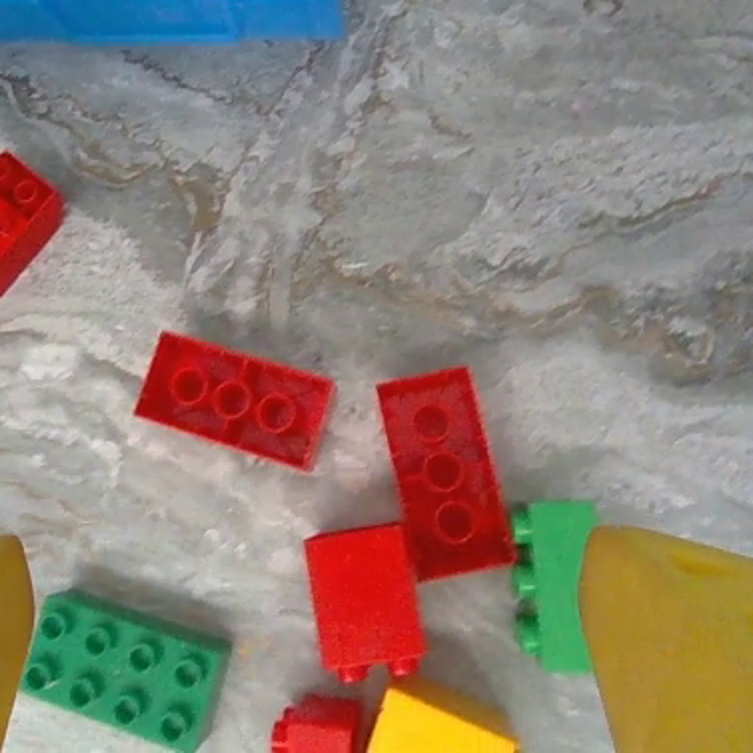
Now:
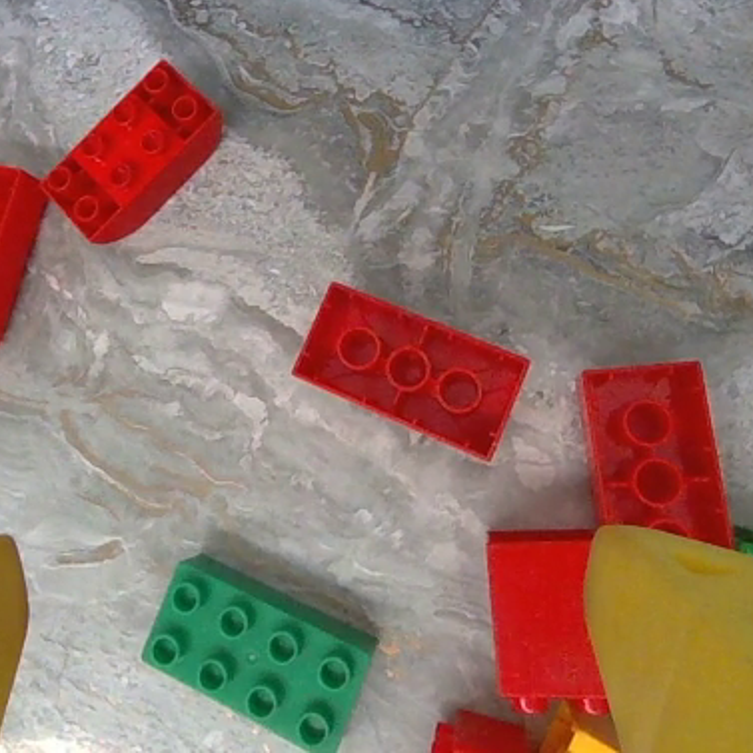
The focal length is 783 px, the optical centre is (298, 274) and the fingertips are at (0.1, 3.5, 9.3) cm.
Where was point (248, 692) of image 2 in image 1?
[114, 704]
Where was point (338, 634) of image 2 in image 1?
[192, 641]
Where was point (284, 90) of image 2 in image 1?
[118, 167]
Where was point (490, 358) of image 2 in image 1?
[300, 382]
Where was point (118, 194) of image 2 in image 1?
out of view
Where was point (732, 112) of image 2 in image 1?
[489, 156]
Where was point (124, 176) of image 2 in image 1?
out of view
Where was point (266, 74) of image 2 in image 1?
[102, 154]
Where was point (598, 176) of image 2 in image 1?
[386, 218]
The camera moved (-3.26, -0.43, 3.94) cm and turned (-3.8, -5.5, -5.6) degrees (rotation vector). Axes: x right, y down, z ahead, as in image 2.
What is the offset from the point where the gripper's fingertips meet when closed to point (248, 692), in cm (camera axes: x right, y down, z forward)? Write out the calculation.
Same point in image 1: (114, 704)
Lens distortion: small
With the camera's turn undone = (114, 704) rotated by (3.8, 5.5, 5.6) degrees = (160, 616)
Disparity in x = 160 − 248 = -88 px
Pixels from centre = 160 − 298 = -138 px
Depth = (focal length × move right − pixels from centre × move ahead) ÷ disparity = (783 × (-3.26) − (-138) × 3.94) ÷ (-88) = (-2552.58 − (-543.72)) ÷ (-88) = -2008.86 ÷ (-88) = 22.8 cm
Right of the camera = (x − centre x) × depth ÷ focal length = (248 − 298) × 22.8 ÷ 783 = -1.5 cm
Down from the camera = (y − centre y) × depth ÷ focal length = (692 − 274) × 22.8 ÷ 783 = 12.2 cm
Offset = (right, down, depth) − fingertips = (-1.5, 12.2, 22.8) − (0.1, 3.5, 9.3) = (-1.6, 8.7, 13.5) cm
Is that point where the fingertips would close? no
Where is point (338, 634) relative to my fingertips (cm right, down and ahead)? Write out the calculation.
Same point in image 1: (192, 641)
Lens distortion: small
With the camera's turn undone = (192, 641) rotated by (3.8, 5.5, 5.6) degrees = (238, 568)
Disparity in x = 238 − 338 = -100 px
Pixels from centre = 238 − 298 = -60 px
Depth = (focal length × move right − pixels from centre × move ahead) ÷ disparity = (783 × (-3.26) − (-60) × 3.94) ÷ (-100) = (-2552.58 − (-236.4)) ÷ (-100) = -2316.18 ÷ (-100) = 23.2 cm
Right of the camera = (x − centre x) × depth ÷ focal length = (338 − 298) × 23.2 ÷ 783 = 1.2 cm
Down from the camera = (y − centre y) × depth ÷ focal length = (634 − 274) × 23.2 ÷ 783 = 10.7 cm
Offset = (right, down, depth) − fingertips = (1.2, 10.7, 23.2) − (0.1, 3.5, 9.3) = (1.1, 7.2, 13.9) cm
Is that point where the fingertips would close? no
